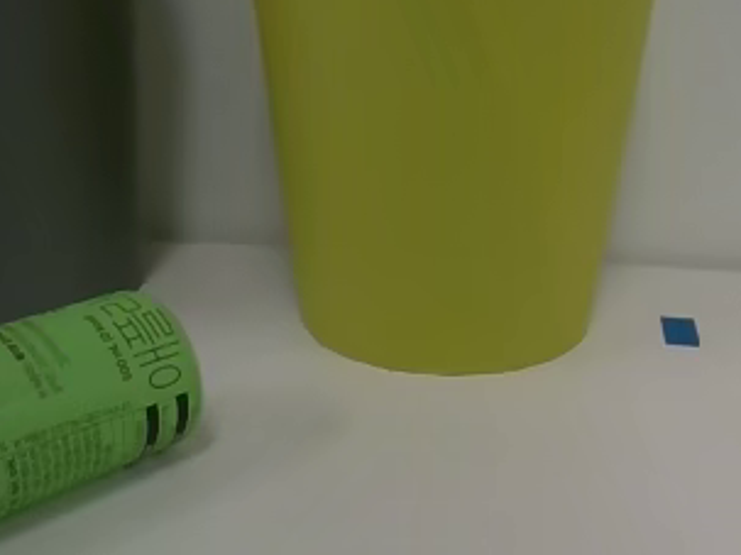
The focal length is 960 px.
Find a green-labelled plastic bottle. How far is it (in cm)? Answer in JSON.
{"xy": [42, 416], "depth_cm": 31.9}
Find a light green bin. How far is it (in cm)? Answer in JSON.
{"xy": [451, 84], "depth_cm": 38.9}
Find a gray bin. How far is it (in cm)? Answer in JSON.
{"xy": [15, 59], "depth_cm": 41.4}
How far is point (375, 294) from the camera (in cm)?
44.7
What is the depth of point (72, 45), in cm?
43.3
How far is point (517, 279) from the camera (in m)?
0.445
